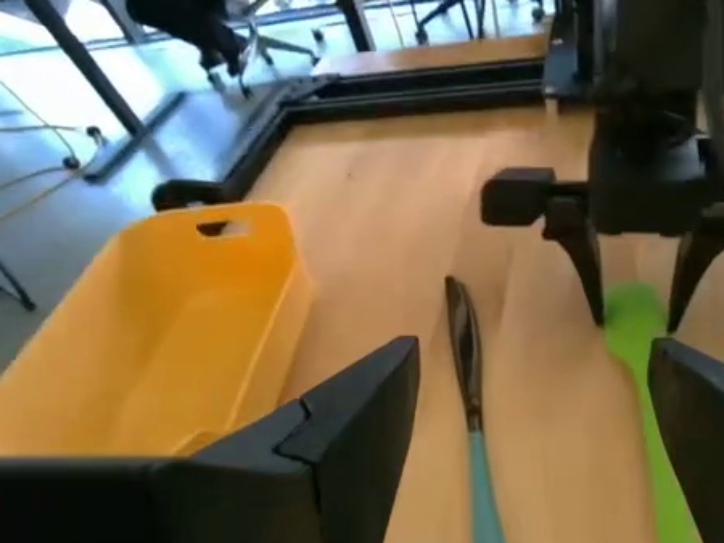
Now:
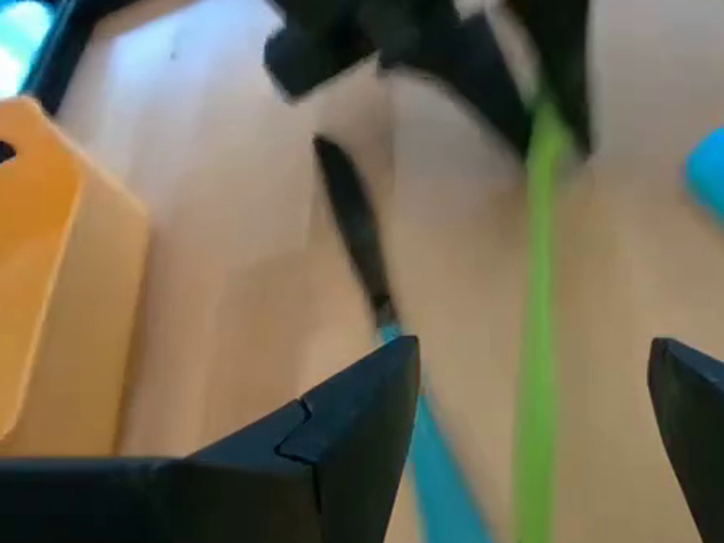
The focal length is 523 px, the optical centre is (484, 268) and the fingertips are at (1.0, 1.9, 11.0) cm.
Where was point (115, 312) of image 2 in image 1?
[282, 361]
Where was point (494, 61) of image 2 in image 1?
[591, 259]
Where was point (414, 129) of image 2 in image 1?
[524, 291]
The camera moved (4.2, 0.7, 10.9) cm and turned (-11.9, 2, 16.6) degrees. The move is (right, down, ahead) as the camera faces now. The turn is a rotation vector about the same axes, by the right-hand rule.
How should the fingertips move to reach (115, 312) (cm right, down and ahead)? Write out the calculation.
Match in image 1: (282, 361)
Lens distortion: small
With the camera's turn undone = (282, 361) rotated by (11.9, -2, -16.6) degrees = (286, 309)
Disparity in x = 286 - 115 = 171 px
Pixels from centre = 286 - 484 = -198 px
Depth = (focal length * move right - pixels from centre * move ahead) / disparity = (523 * 4.2 - (-198) * 10.9) / 171 = (2196.6 - (-2158.2)) / 171 = 4354.8 / 171 = 25.5 cm
Right of the camera ≈ -18.3 cm
Down from the camera ≈ 2.2 cm
From the fingertips = (right, down, depth) - fingertips = (-18.3, 2.2, 25.5) - (1.0, 1.9, 11.0) = (-19.3, 0.3, 14.5) cm
Would closing now pinch that exact spot? no
